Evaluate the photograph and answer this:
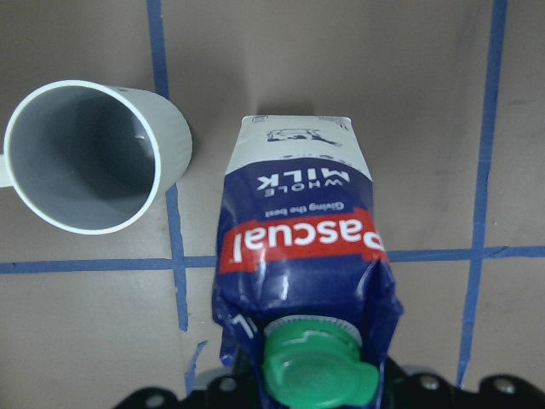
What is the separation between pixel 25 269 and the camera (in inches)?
12.98

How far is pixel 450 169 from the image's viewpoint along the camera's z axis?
1.001 ft

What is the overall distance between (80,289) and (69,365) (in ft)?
0.258

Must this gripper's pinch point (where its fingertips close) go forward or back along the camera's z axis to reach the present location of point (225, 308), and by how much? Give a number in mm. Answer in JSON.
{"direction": "back", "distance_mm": 39}

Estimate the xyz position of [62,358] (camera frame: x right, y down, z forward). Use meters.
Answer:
(-0.189, 0.137, 0.352)

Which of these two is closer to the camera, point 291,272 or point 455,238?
point 291,272

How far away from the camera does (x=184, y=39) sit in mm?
282

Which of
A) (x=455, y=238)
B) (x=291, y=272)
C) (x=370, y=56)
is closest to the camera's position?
(x=291, y=272)

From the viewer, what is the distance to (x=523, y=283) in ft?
1.082

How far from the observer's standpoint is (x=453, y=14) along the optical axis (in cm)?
27.6

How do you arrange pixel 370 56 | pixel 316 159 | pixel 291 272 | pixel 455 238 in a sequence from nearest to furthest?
pixel 291 272
pixel 316 159
pixel 370 56
pixel 455 238

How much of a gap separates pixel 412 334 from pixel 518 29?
0.823 ft

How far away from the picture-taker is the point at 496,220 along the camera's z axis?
316 millimetres

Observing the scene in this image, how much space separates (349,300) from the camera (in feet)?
0.395

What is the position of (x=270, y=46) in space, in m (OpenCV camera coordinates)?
(-0.003, -0.113, 0.283)

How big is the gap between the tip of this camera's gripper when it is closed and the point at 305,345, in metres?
0.050

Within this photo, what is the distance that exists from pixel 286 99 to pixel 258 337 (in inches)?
8.20

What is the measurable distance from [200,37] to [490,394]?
27.0 cm

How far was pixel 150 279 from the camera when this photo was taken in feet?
1.087

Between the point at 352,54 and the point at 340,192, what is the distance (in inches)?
6.95

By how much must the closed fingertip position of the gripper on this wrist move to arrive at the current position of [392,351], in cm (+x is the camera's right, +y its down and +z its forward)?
(9.2, 7.2, 18.8)

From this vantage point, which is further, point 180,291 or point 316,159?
point 180,291

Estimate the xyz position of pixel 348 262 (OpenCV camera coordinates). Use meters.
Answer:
(0.023, 0.018, 0.122)

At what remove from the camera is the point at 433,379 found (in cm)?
10.8

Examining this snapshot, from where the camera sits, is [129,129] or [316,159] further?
[129,129]

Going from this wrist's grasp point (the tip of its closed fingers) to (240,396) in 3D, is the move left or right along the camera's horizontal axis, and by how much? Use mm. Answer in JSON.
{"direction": "left", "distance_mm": 21}

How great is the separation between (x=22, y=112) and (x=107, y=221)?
2.84 inches
